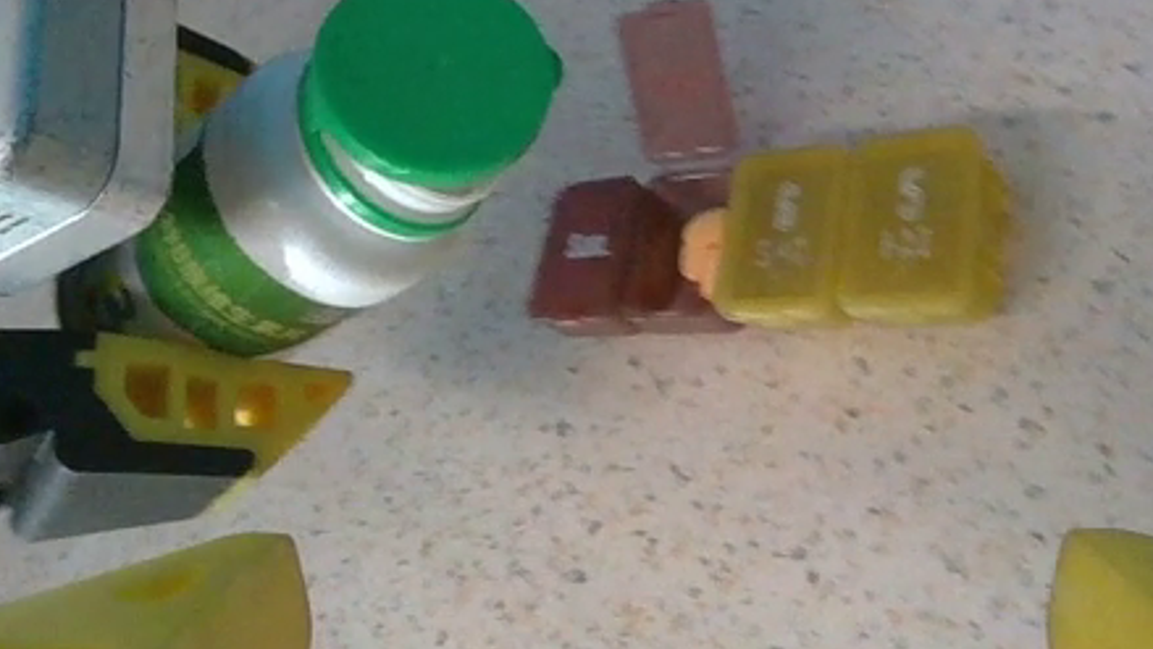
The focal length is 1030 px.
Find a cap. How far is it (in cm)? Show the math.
Position in the image: (432, 72)
Opposite edges: (319, 31), (541, 120)
Size in the image = sqrt((541 - 319)**2 + (120 - 31)**2) = 239 px
Real size ~ 3.8 cm
Distance = focal length * real size / size in the image = 1030 * 3.8 / 239 = 16.4 cm
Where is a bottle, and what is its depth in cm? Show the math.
Position in the image: (332, 179)
Opposite edges: (227, 99), (410, 283)
Size in the image = sqrt((410 - 227)**2 + (283 - 99)**2) = 260 px
Real size ~ 4.7 cm
Distance = focal length * real size / size in the image = 1030 * 4.7 / 260 = 18.6 cm
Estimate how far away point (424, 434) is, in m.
0.298
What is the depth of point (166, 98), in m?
0.146
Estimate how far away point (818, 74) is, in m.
0.272
